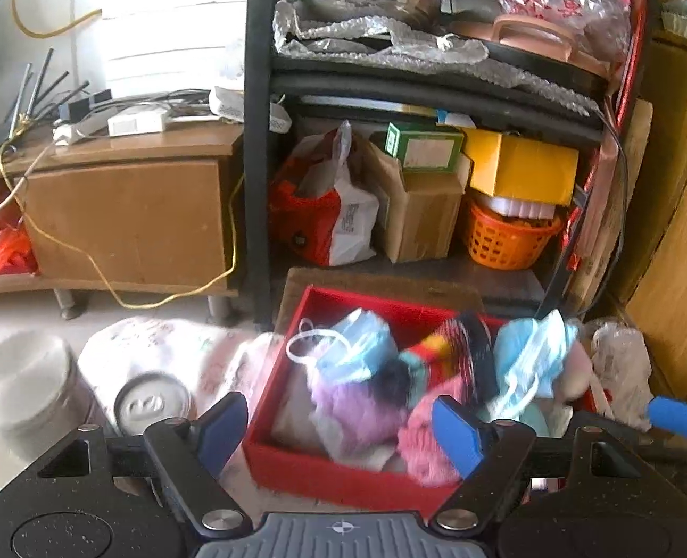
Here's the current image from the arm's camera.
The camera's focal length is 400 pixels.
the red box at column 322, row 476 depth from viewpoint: 249 mm.
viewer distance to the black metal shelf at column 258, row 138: 519 mm.
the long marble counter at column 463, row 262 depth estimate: Not in view.
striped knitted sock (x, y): column 455, row 346
